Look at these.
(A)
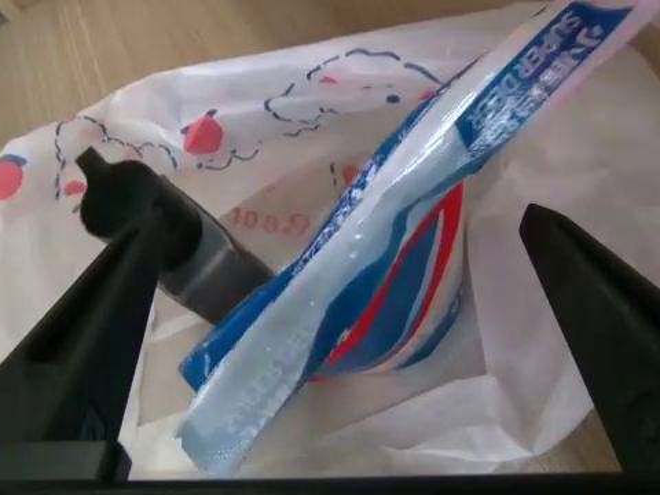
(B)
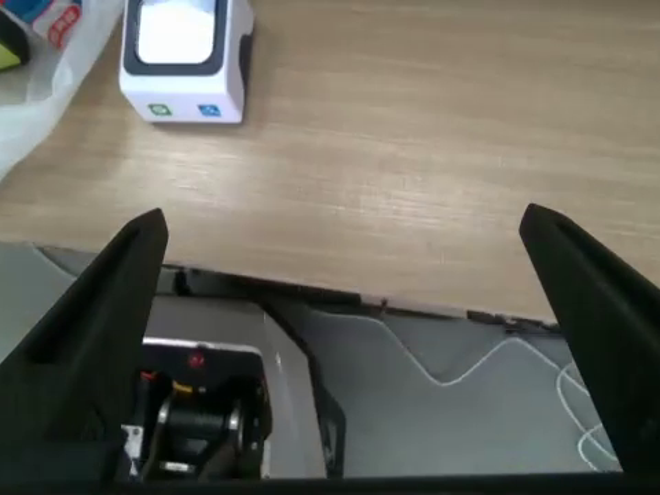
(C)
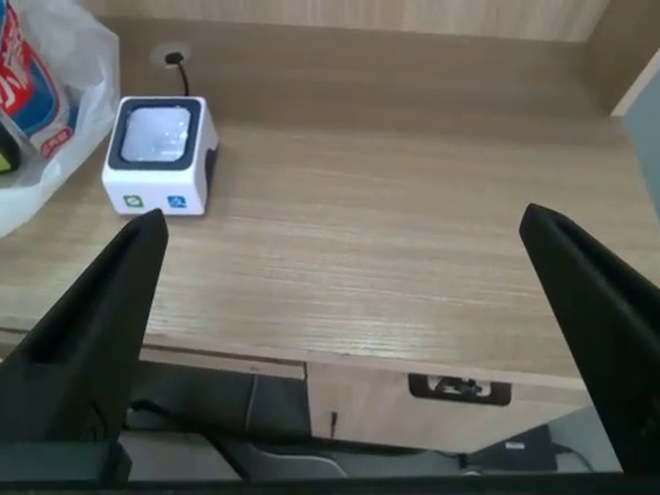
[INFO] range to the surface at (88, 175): 20 inches
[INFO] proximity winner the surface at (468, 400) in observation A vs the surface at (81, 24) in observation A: The surface at (468, 400) in observation A
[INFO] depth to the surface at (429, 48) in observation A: 7 inches
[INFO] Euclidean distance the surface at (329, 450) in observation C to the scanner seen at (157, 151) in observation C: 35 inches
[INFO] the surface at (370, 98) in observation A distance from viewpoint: 8 inches
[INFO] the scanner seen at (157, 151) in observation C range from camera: 17 inches
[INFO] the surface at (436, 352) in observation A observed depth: 8 inches
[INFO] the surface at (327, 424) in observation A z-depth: 8 inches
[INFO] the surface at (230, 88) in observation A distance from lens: 9 inches
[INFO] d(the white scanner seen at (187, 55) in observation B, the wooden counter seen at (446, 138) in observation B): 9 inches
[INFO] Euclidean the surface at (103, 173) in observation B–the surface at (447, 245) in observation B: 12 inches
